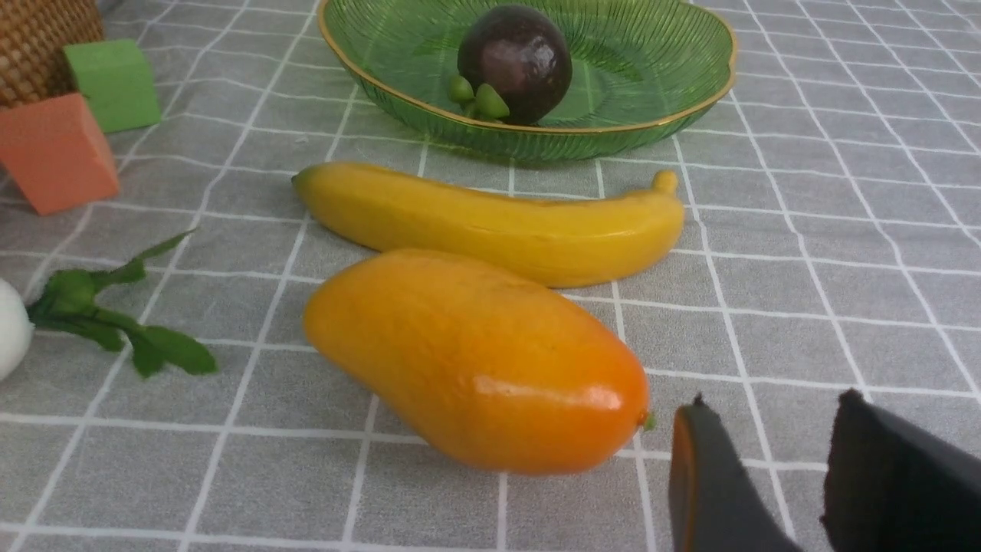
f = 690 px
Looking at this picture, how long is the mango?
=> 10.3 centimetres
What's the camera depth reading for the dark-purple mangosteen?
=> 36.3 centimetres
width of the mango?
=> 6.3 centimetres
